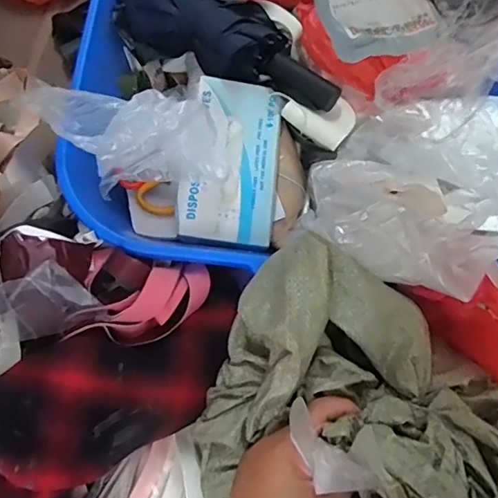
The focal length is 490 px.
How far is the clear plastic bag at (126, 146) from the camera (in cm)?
53.1
